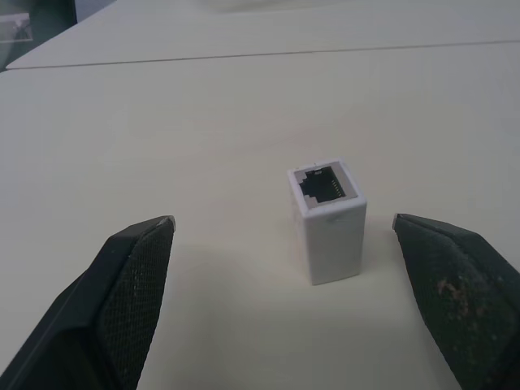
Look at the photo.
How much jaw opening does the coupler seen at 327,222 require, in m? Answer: 0.019 m.
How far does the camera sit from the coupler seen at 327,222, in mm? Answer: 92 mm.
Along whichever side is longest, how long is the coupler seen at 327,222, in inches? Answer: 1.5 in.
